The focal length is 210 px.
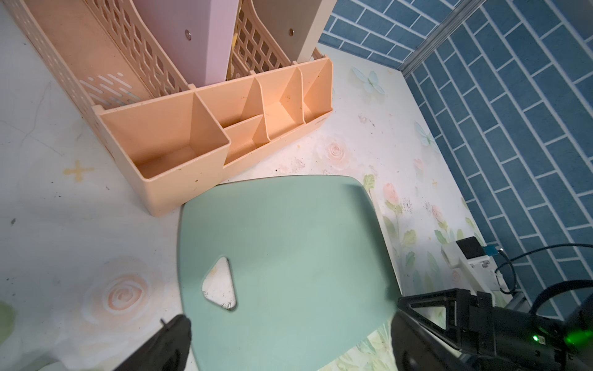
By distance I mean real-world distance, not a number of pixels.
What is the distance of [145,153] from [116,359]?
189mm

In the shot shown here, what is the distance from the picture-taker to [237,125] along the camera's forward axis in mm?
254

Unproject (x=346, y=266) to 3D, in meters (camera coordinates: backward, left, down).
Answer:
(-0.335, -0.090, 0.105)

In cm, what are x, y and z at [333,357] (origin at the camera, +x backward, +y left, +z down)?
(-27.6, -5.6, 20.0)

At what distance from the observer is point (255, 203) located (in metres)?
0.302

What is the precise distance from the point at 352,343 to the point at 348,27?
0.663 m

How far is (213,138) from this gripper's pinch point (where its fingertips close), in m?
0.186

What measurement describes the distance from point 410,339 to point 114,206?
0.282 metres

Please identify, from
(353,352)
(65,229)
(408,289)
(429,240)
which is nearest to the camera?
(65,229)

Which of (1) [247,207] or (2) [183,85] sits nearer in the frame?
(2) [183,85]

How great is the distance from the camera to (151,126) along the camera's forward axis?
0.208 metres

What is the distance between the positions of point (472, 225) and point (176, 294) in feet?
2.398

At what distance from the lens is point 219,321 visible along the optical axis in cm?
23.3

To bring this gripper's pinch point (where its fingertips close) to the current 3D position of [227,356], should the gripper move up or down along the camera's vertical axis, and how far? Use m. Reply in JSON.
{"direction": "down", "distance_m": 0.112}

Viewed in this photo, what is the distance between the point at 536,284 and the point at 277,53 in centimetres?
80.4

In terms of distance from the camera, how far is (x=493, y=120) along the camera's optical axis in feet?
1.883

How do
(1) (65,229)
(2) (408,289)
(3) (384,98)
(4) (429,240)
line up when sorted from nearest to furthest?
(1) (65,229) → (2) (408,289) → (4) (429,240) → (3) (384,98)

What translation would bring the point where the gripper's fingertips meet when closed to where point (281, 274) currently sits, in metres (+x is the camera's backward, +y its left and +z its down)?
(-0.188, 0.013, 0.049)

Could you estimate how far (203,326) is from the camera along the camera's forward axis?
0.738ft

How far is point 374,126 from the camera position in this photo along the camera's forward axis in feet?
1.711

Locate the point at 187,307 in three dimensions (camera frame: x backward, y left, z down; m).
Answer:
(-0.225, 0.111, 0.113)

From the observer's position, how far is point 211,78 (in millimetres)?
225

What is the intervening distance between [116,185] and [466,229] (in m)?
0.749

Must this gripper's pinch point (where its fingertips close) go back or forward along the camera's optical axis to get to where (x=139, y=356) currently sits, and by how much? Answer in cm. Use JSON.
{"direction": "back", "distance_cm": 2.7}

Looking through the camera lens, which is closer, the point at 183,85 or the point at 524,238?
the point at 183,85

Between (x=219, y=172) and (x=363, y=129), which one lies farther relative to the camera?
(x=363, y=129)

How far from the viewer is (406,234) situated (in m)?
0.431
